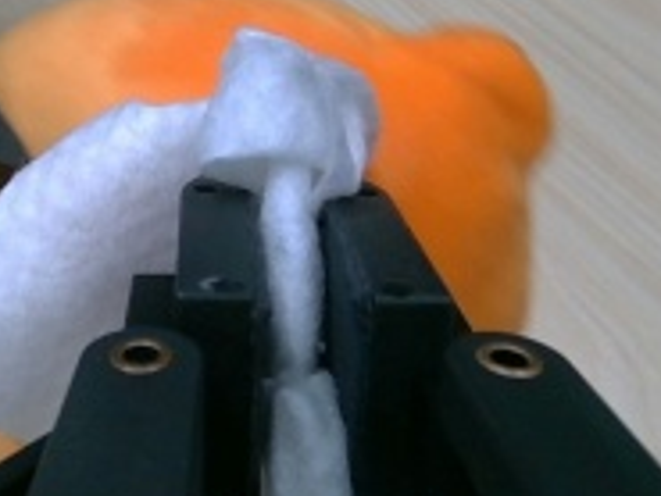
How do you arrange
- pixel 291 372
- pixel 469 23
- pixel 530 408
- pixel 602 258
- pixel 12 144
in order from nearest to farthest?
pixel 530 408, pixel 291 372, pixel 12 144, pixel 602 258, pixel 469 23

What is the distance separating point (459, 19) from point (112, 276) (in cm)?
27.6

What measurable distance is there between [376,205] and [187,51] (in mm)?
55

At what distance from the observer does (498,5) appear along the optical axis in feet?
1.144

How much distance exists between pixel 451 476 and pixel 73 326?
0.158 feet

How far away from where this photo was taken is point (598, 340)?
0.243m

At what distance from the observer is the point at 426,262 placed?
0.083 m

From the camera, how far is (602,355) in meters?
0.240

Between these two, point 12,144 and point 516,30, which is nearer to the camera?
point 12,144

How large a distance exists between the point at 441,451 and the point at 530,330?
17.3 centimetres

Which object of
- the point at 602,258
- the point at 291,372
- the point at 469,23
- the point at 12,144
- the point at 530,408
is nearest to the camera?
the point at 530,408

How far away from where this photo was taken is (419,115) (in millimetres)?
130

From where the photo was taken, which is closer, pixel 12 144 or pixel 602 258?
pixel 12 144

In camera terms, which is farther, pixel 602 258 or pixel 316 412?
pixel 602 258

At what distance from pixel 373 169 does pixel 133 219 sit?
0.041 m

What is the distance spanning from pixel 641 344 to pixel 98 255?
192 millimetres

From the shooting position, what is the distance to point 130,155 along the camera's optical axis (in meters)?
0.098

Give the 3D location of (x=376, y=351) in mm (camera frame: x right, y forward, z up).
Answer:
(4, 77, -10)

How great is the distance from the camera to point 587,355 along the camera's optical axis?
0.785 ft

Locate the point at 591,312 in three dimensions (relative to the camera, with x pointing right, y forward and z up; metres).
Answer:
(0.076, 0.250, -0.018)

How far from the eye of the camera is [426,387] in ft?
0.257

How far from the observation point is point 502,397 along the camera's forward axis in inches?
2.65

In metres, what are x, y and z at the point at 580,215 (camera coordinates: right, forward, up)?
(0.081, 0.274, 0.012)
